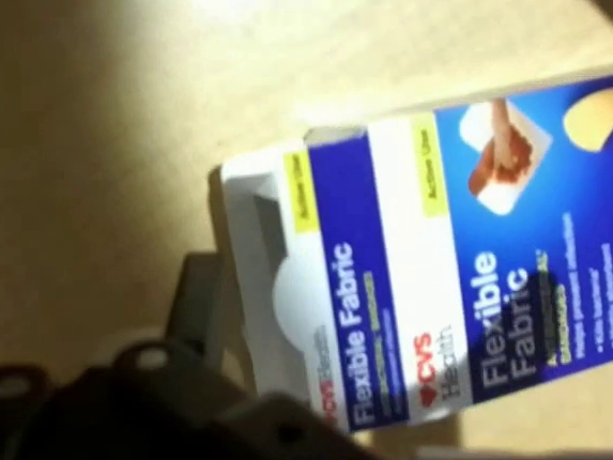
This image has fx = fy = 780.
1. At what distance from the camera does the point at (5, 181) appear?
Options: 18 cm | 8 cm
18 cm
2. What depth does the camera see the point at (146, 60) at?
Options: 6 cm | 18 cm | 3 cm | 10 cm
18 cm
3. For the log: distance between the point at (508, 58) and the point at (308, 159)?
Options: 4 cm | 8 cm
8 cm
4. Quick one: the point at (508, 58) or the point at (18, 27), which is farther out from the camera?
Options: the point at (508, 58) | the point at (18, 27)
the point at (508, 58)
5. Are the camera and the point at (147, 183) separated by more than 30 cm?
Options: Yes | No
No
6. Need depth of the point at (166, 44) from the camera.
Options: 35 cm | 67 cm | 18 cm
18 cm
7. how far away is the point at (308, 159) from the camera in this shot
Options: 9 cm | 4 cm | 17 cm
17 cm
